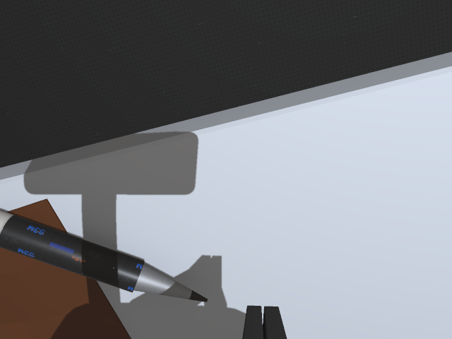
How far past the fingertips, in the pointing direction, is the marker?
63 mm along the approach axis.
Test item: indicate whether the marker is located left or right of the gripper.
Hmm, left.
